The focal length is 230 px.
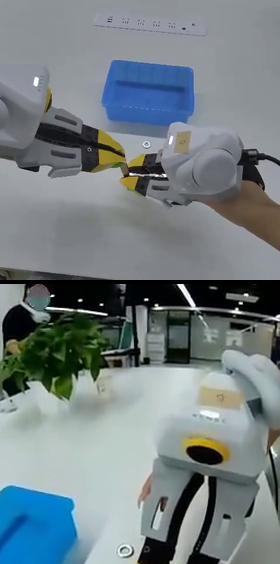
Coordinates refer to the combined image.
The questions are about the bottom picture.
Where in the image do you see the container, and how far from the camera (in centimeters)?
[9, 552], 22.5 centimeters

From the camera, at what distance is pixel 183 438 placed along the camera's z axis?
5.11 inches

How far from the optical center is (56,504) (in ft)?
0.836

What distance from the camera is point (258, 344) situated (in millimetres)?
5314

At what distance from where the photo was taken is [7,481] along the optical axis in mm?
381

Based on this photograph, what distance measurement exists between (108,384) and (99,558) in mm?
729

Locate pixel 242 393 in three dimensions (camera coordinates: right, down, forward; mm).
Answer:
(61, -21, 129)

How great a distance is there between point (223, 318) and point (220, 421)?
6408 mm

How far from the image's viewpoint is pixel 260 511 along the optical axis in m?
0.282

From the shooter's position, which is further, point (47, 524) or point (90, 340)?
point (90, 340)

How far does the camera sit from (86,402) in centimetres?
87.5

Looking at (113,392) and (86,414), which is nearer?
(86,414)

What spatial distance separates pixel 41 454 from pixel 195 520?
1.186 feet

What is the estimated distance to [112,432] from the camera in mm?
569

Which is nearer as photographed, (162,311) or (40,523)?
(40,523)

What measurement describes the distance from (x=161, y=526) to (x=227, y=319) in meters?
6.419

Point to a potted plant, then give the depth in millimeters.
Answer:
(54, 350), 601 millimeters

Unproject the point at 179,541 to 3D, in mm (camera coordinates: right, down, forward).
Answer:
(46, 139, 245)

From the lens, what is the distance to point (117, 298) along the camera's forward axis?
1764 millimetres
